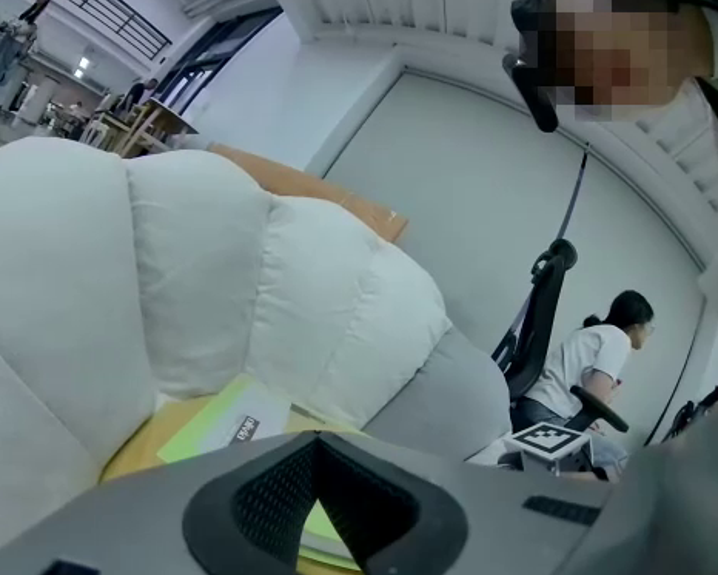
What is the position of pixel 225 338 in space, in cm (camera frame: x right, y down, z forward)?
(-15.7, 5.8, 24.2)

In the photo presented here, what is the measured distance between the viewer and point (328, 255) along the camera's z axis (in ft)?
1.185

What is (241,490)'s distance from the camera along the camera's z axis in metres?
0.048

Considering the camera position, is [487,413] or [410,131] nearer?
[487,413]

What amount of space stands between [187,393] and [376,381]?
0.888 feet

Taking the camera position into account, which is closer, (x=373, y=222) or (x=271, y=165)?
(x=373, y=222)

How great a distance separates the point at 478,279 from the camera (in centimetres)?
140.0

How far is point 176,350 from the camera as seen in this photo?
183 millimetres

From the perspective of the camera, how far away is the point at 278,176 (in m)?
1.509

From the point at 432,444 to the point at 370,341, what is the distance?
190 millimetres

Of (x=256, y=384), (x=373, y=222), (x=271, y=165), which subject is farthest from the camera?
(x=271, y=165)

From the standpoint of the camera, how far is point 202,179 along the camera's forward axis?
0.744ft

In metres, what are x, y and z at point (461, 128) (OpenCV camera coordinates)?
(0.796, -1.196, 1.588)

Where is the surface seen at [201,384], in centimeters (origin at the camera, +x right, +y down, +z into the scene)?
(-17.3, 10.6, 20.4)

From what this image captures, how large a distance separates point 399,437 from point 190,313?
342 millimetres

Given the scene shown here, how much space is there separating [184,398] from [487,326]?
1.511 meters

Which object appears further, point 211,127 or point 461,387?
point 211,127

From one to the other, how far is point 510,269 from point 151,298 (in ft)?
5.460

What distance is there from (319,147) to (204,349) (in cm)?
171.9

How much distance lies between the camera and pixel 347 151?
1741 mm

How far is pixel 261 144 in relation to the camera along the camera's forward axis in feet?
5.452

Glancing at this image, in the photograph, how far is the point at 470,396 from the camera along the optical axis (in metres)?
0.353

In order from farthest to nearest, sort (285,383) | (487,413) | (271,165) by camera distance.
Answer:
(271,165) > (487,413) > (285,383)
